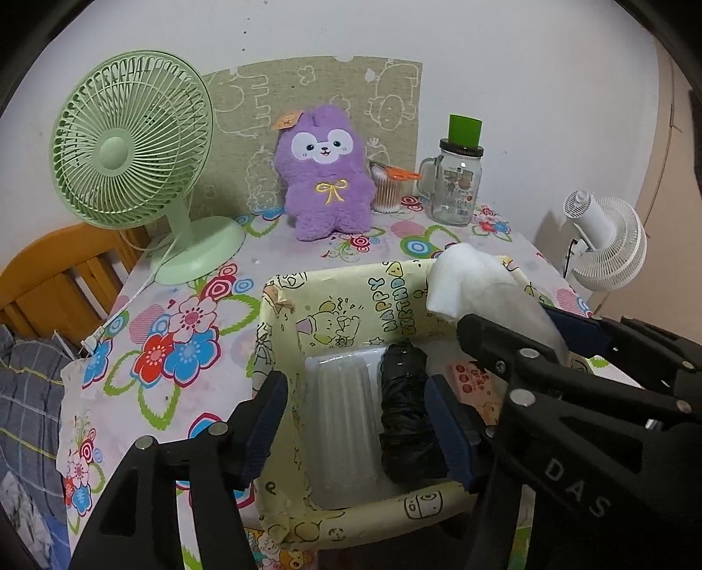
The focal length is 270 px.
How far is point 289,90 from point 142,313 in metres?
0.41

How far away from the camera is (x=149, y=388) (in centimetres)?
21.2

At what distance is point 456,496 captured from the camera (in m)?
0.08

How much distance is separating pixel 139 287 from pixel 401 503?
44.1cm

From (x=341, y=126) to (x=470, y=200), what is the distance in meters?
0.23

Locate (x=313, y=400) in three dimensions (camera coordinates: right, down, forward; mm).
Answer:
(-32, 77, 208)

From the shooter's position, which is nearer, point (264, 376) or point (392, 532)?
point (392, 532)

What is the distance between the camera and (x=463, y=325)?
0.12m

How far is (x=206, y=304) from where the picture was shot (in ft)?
0.98

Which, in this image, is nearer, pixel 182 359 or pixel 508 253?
pixel 182 359

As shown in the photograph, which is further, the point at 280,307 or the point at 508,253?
the point at 508,253

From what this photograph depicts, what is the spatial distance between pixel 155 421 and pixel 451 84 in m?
0.67

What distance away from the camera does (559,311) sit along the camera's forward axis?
0.362 feet

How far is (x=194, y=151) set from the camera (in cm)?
21.7

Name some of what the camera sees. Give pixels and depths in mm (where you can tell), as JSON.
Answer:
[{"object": "white fan", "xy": [610, 236]}, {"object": "yellow cartoon-print box", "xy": [351, 302], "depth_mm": 194}, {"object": "purple plush", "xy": [324, 175], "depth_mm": 341}, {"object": "green lid", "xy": [465, 131], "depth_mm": 316}, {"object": "black roll", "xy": [404, 416], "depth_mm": 170}, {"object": "clear plastic pack", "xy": [342, 421]}]

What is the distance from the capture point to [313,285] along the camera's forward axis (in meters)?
0.18

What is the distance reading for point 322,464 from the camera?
0.17 metres

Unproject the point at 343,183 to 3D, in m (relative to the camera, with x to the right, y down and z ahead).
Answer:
(-0.015, -0.174, 0.351)
